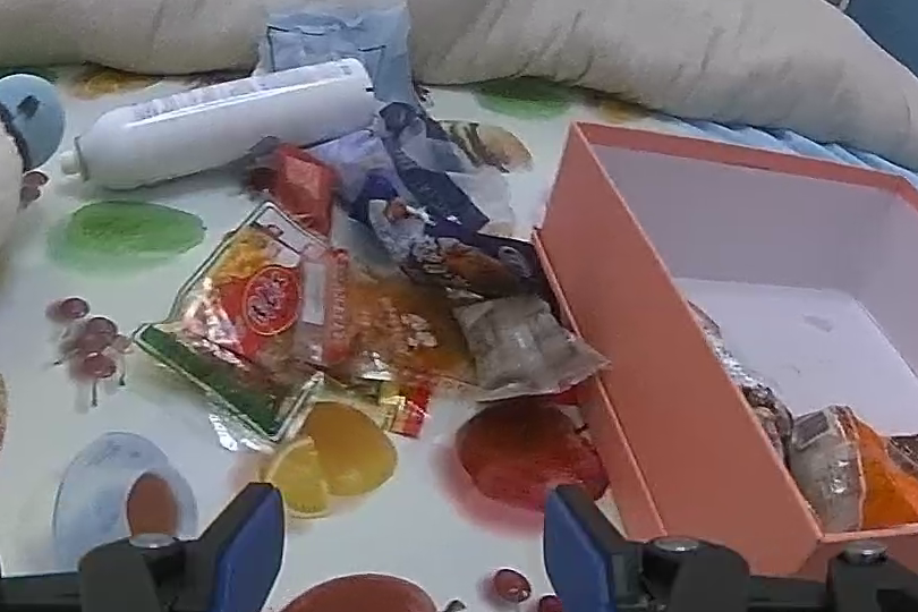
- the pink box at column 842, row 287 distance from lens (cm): 65.8
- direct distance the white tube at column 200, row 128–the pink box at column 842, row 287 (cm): 53.0
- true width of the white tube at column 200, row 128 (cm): 5.7
